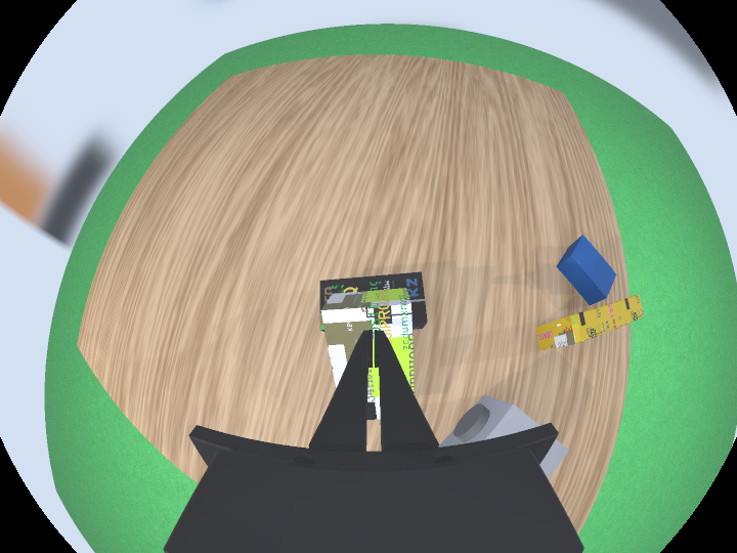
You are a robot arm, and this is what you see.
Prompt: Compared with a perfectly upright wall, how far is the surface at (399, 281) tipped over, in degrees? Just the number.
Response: 90

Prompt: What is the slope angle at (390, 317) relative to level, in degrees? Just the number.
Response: 33

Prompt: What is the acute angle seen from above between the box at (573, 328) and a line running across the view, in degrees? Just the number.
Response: 5

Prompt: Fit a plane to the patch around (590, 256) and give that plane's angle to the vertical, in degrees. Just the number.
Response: 90

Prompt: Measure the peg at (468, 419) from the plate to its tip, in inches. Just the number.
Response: 0.3

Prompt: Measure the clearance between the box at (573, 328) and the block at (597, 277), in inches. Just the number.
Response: 0.3

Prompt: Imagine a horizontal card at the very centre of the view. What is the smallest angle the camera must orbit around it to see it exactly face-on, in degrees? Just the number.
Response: 21

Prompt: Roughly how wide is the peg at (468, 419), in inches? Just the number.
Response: 1.3

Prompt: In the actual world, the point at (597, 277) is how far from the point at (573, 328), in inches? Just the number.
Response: 3.8

